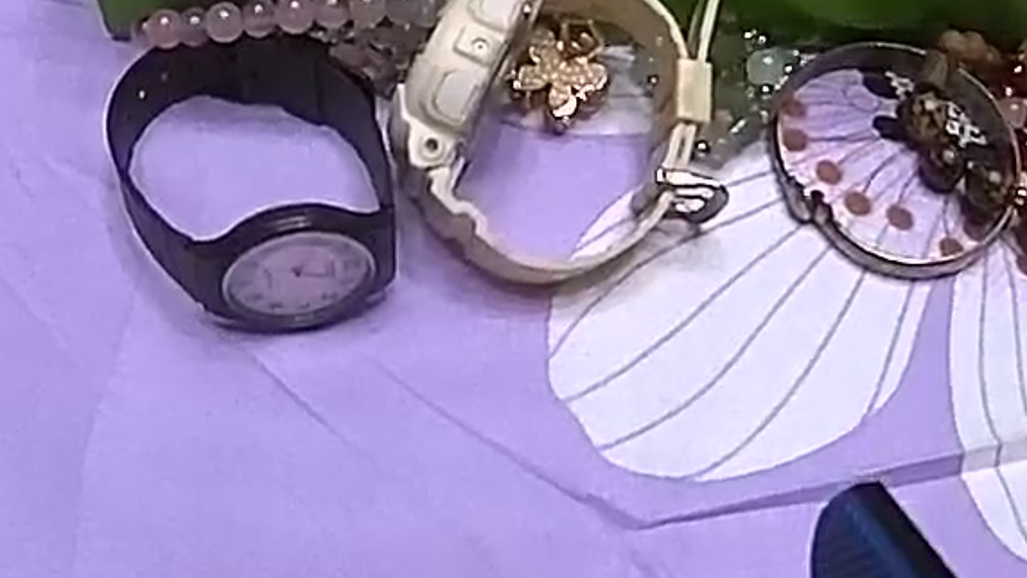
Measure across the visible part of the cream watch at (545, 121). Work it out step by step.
Actual size ~ 6.3 cm
Opposite edges: (394, 127), (710, 116)
Size in pixels = sqrt((710 - 394)**2 + (127 - 116)**2) = 316 px
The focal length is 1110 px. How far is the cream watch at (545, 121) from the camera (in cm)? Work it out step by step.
Depth = focal length * actual size / size in pixels = 1110 * 6.3 / 316 = 22.1 cm
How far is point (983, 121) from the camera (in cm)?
23.0
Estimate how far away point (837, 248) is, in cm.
22.1
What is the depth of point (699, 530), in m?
0.191
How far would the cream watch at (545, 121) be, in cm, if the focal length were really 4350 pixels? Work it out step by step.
Depth = focal length * actual size / size in pixels = 4350 * 6.3 / 316 = 86.7 cm
